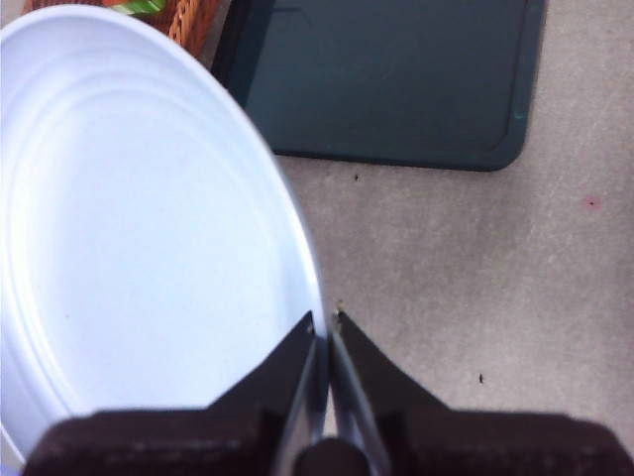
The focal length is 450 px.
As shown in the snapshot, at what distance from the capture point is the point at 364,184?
1.112ft

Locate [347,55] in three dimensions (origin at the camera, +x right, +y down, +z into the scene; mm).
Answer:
(18, -148, 366)

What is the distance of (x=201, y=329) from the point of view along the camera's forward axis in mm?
173

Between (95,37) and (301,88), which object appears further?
(301,88)

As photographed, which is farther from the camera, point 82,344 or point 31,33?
point 82,344

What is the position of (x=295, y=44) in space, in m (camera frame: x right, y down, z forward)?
(-0.025, -0.165, 0.385)

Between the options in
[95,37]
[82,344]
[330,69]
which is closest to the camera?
[95,37]

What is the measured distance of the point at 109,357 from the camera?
19.5 centimetres

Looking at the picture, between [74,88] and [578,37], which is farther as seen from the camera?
[578,37]

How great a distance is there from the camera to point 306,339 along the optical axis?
0.11 meters

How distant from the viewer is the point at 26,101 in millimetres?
171

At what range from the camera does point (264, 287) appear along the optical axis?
0.508 feet

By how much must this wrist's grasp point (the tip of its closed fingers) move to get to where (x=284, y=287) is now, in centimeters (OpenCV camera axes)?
(-1.4, -1.3, 2.6)

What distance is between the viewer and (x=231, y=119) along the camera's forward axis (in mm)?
136

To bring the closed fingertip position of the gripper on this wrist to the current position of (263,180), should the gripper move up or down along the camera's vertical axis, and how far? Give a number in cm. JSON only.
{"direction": "up", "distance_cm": 4.7}

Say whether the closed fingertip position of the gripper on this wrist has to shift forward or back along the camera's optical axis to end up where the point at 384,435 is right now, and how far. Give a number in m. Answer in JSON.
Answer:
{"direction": "back", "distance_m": 0.054}

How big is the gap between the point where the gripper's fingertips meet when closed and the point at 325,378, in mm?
9

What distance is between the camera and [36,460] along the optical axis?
0.05 m

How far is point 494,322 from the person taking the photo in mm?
288

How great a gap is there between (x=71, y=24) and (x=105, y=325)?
4.65 inches

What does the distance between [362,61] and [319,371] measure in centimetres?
30.3

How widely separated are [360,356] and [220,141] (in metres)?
0.09

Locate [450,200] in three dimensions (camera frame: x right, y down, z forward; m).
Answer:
(0.089, -0.025, 0.316)

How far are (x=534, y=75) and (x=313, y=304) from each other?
0.920ft

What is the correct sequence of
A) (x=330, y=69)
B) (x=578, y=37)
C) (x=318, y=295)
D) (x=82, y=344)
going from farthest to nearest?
(x=330, y=69) → (x=578, y=37) → (x=82, y=344) → (x=318, y=295)

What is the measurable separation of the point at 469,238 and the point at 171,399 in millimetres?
213

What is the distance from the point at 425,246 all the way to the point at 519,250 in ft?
0.20
